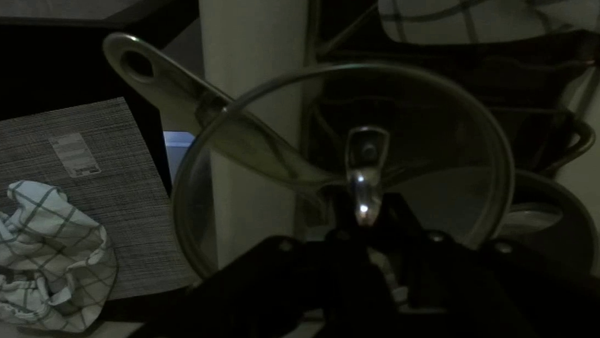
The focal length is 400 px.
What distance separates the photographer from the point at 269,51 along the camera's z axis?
0.289 m

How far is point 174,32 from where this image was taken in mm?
668

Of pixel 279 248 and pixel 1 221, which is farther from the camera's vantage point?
pixel 1 221

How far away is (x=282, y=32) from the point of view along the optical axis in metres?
0.283

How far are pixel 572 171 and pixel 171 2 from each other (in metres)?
0.610

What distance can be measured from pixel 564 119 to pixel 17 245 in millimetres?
649

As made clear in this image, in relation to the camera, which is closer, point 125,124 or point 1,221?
point 125,124

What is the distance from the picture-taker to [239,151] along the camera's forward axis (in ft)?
0.693

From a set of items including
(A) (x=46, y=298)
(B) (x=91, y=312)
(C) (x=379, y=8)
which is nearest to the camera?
(C) (x=379, y=8)

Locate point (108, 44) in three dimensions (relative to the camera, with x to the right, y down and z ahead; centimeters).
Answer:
(-8.5, -5.5, 17.7)

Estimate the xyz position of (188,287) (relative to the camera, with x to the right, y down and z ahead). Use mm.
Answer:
(-183, 194, 649)

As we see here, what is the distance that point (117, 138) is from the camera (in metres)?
0.510

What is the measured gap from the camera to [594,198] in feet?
1.188

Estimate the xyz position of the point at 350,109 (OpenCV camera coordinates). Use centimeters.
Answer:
(3.9, -4.6, 31.3)

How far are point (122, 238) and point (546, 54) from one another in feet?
1.855

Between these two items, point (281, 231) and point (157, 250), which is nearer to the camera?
point (281, 231)

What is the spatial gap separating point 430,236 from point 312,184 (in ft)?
0.359

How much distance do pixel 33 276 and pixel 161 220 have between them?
21.3cm

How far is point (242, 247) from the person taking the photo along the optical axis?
1.244 feet

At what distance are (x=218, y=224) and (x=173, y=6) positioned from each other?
0.462 meters

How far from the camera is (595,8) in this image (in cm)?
22.1

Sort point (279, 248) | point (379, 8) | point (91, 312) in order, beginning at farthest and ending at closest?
1. point (91, 312)
2. point (379, 8)
3. point (279, 248)

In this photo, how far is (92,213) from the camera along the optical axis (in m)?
0.570
